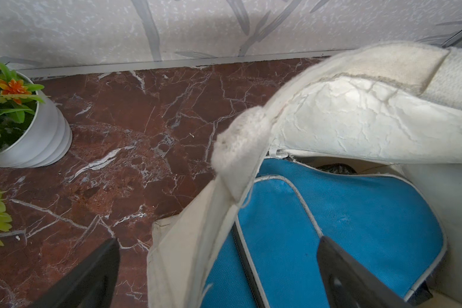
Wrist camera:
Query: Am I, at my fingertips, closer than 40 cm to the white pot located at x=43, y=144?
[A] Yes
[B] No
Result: A
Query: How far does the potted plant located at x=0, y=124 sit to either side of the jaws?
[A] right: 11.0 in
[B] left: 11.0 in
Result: B
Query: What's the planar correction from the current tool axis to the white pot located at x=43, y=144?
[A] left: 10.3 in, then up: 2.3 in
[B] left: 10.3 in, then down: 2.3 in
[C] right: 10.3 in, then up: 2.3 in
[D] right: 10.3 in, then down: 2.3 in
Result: B
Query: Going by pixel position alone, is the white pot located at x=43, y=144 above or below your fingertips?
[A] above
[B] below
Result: A
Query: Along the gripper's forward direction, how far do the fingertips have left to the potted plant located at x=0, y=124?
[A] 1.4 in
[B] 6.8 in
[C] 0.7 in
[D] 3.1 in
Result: B
